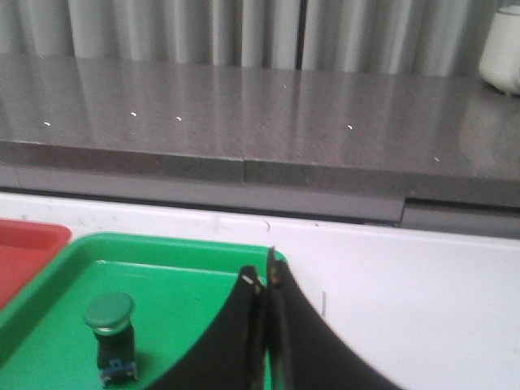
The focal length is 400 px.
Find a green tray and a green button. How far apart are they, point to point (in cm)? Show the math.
Green tray: pixel (179, 280), depth ~ 46.3 cm
Green button: pixel (107, 314), depth ~ 31.0 cm
Offset across the image ~ 2.8 cm
Depth offset = 46.3 - 31.0 = 15.3 cm
Straight-line distance = sqrt(offset across the image**2 + depth offset**2) = sqrt(2.8**2 + 15.3**2) = 15.6 cm
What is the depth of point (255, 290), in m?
0.095
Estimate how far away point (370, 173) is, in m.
0.531
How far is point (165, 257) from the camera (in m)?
0.480
